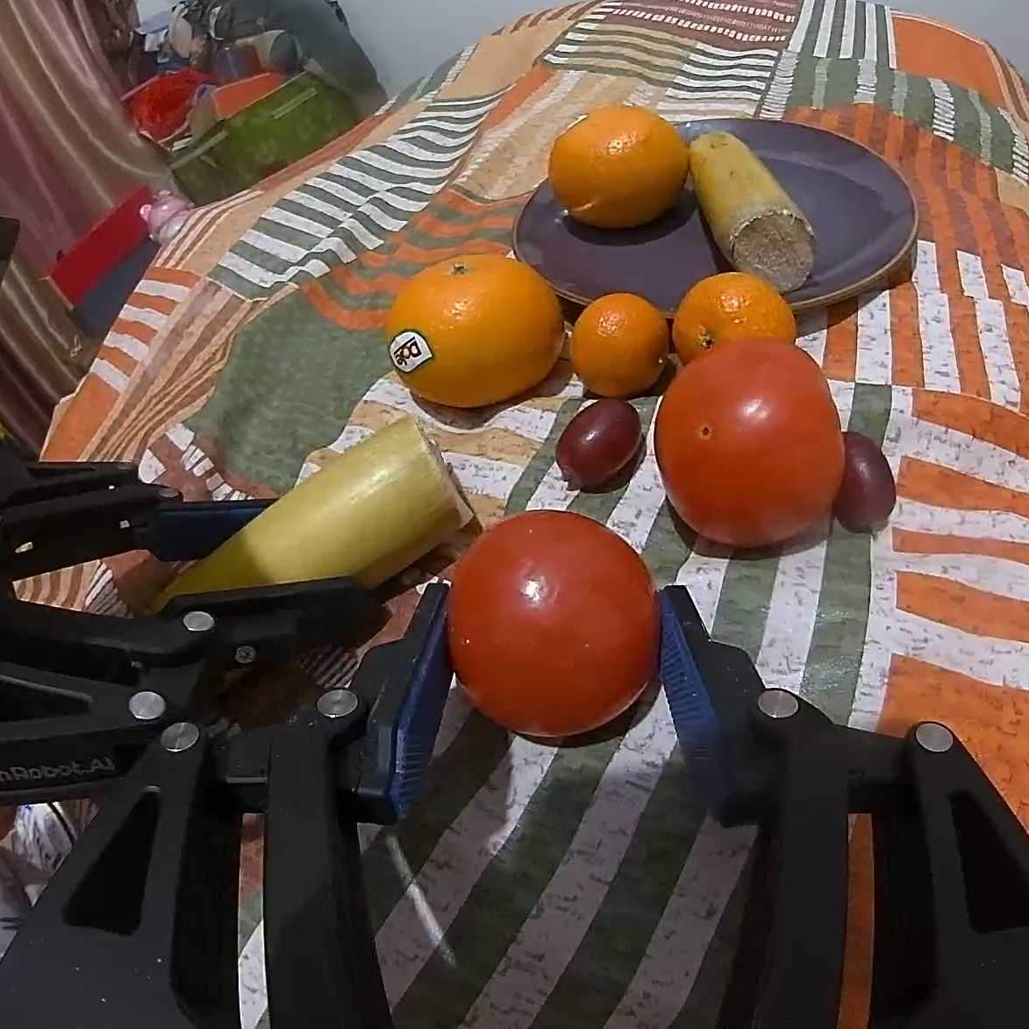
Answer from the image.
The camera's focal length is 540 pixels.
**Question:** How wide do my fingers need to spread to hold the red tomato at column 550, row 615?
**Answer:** ~4.1 cm

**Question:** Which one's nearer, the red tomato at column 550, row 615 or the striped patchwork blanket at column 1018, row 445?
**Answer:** the red tomato

